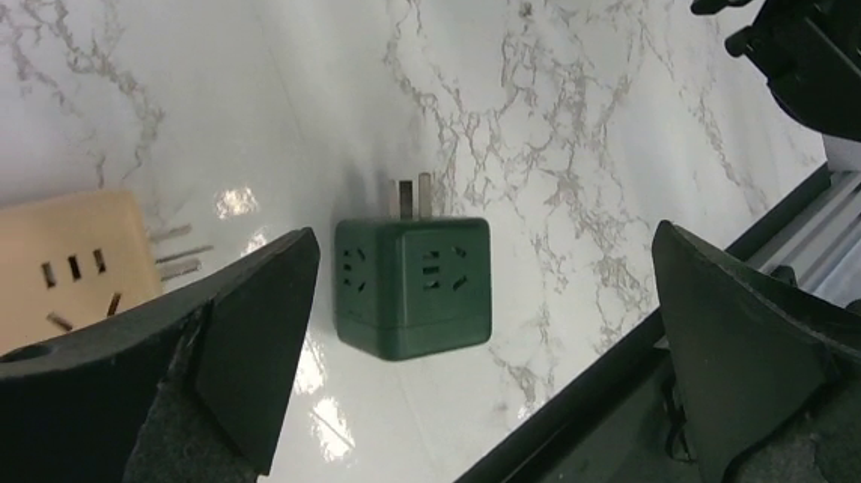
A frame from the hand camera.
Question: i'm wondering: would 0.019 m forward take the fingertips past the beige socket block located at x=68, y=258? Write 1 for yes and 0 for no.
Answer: 1

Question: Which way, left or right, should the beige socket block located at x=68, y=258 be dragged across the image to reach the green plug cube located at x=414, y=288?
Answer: right

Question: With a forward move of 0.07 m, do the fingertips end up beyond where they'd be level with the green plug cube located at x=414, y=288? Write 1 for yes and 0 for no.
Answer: 1

